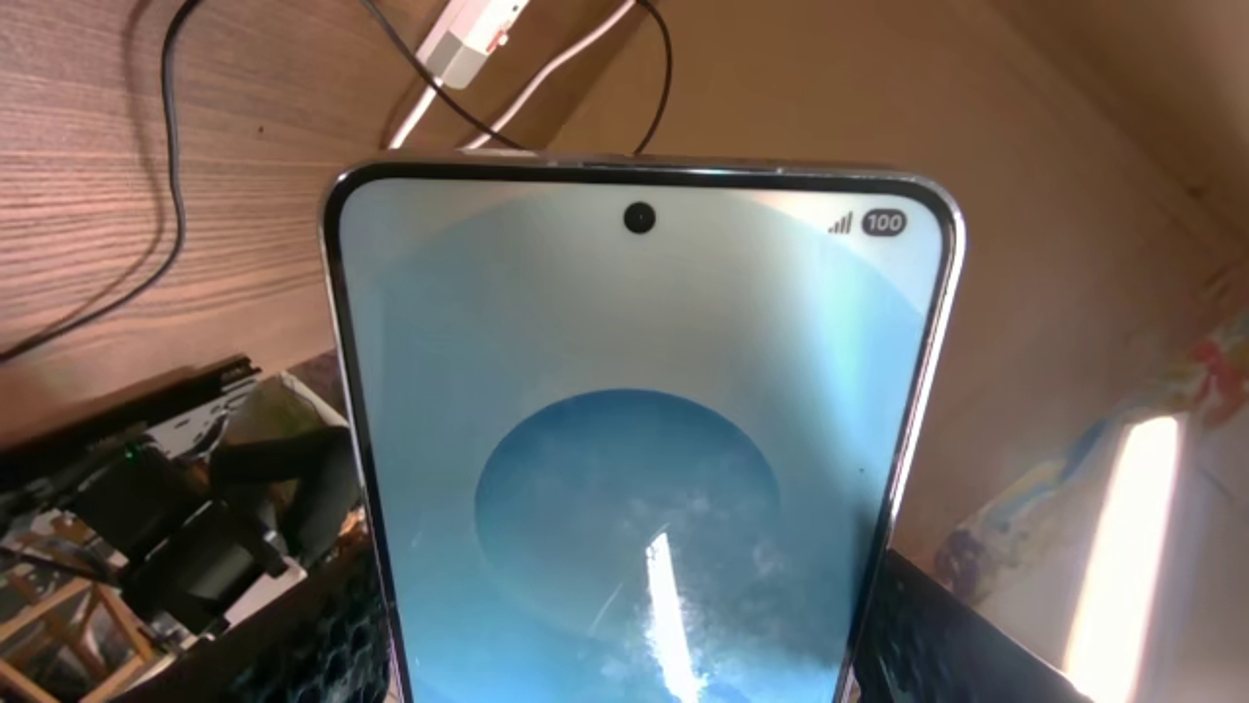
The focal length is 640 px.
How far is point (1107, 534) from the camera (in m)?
1.908
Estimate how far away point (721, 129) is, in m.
0.797
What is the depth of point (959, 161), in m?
0.753
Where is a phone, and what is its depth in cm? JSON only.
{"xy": [639, 330], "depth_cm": 7.4}
